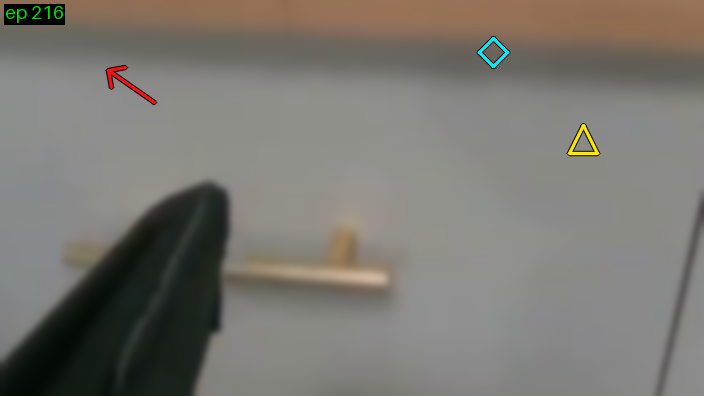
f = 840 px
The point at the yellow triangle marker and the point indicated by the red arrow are 19.2 cm apart.
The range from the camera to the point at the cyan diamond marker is 31.0 cm.
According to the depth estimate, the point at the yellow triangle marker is 33.6 cm from the camera.
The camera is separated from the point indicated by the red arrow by 35.2 cm.
